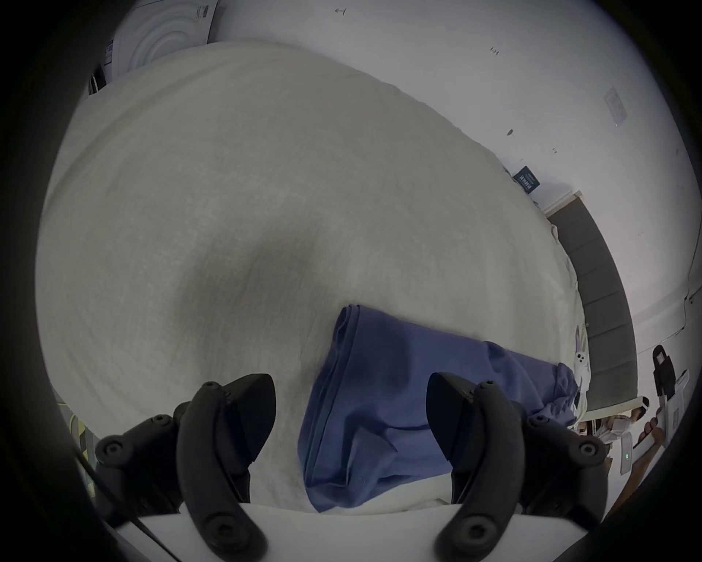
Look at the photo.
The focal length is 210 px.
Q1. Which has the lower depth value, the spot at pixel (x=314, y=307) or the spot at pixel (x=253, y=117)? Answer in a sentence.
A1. The spot at pixel (x=314, y=307) and the spot at pixel (x=253, y=117) differ in depth, and the closer of them is the spot at pixel (x=314, y=307).

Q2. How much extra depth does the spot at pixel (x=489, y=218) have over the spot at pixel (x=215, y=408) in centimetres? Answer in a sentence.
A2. In this image, the spot at pixel (x=489, y=218) is behind the spot at pixel (x=215, y=408) by roughly 28.0 centimeters.

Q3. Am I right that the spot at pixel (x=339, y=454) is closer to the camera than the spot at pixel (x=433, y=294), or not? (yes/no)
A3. Yes

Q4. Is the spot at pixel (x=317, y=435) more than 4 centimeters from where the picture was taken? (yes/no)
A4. Yes

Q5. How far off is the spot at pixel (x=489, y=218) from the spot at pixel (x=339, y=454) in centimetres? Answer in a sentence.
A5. The spot at pixel (x=339, y=454) and the spot at pixel (x=489, y=218) are 42.9 centimeters apart.

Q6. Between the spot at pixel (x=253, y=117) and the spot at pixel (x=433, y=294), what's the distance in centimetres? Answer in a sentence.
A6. distance from the spot at pixel (x=253, y=117) to the spot at pixel (x=433, y=294) is roughly 29.7 centimeters

